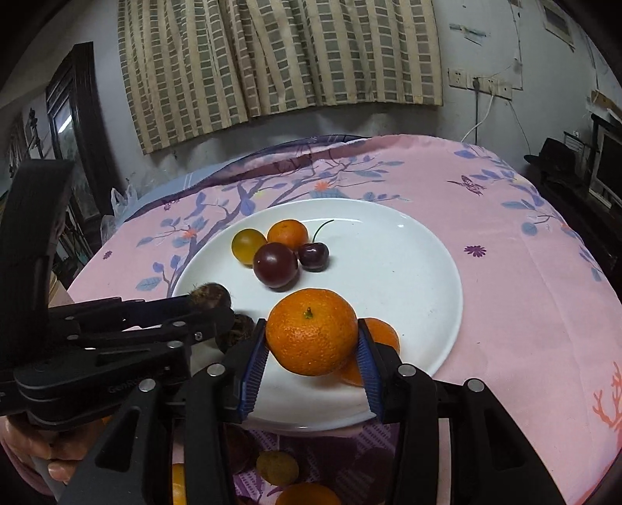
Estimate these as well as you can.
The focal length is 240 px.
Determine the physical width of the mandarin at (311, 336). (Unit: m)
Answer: Close to 0.041 m.
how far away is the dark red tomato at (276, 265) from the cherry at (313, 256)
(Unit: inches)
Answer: Roughly 1.5 in in a straight line.
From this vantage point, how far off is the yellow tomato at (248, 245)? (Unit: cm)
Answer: 23.6 cm.
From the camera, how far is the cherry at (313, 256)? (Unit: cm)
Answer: Depth: 22.5 cm.
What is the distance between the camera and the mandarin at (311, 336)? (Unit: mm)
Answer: I'd say 94 mm.
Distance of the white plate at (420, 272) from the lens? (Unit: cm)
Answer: Approximately 20.5 cm.
